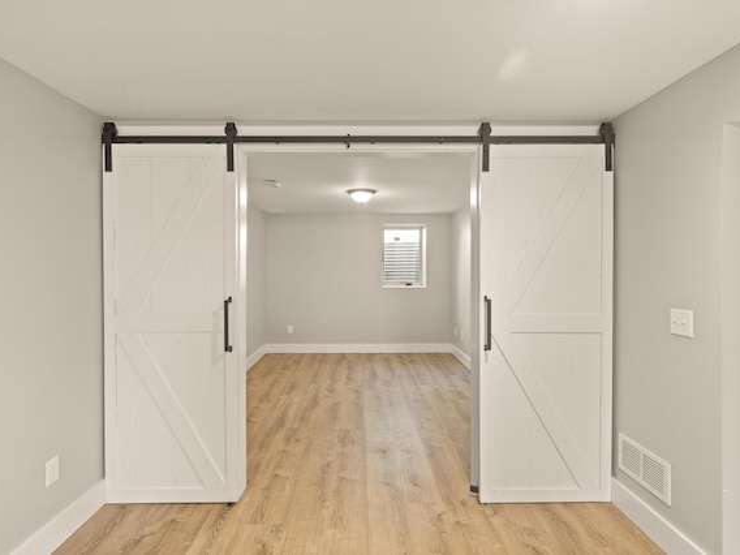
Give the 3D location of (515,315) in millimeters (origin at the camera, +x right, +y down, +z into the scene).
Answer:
(894, 236, 2835)

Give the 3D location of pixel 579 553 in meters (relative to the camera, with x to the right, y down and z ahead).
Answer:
(1.05, 1.38, 2.30)

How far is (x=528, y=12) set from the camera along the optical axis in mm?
1662

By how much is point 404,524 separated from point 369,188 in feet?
12.6

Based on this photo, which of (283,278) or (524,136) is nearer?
(524,136)

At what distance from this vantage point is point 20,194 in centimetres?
208

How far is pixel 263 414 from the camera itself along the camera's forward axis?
4.54 m

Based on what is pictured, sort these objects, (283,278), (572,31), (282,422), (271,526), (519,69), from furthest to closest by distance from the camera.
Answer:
(283,278), (282,422), (271,526), (519,69), (572,31)

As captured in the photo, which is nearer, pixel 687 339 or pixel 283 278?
pixel 687 339

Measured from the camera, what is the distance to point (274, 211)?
7.55m

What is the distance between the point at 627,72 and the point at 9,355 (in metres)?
3.09

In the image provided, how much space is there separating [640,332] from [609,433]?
0.70 m

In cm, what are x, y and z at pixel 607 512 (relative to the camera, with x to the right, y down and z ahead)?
(139, 138, 270)

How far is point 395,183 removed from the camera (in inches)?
204

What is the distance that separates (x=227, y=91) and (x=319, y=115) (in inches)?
22.0

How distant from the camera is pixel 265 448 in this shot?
364 centimetres

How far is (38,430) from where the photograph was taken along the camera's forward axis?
2192mm

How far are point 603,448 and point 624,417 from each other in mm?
256

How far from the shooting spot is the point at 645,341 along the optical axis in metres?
2.52

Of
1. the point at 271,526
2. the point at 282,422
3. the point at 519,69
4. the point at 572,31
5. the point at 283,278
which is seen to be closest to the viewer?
the point at 572,31

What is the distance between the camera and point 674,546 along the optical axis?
2253 mm

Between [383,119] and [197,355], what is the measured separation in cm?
182

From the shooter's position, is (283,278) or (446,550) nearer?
(446,550)
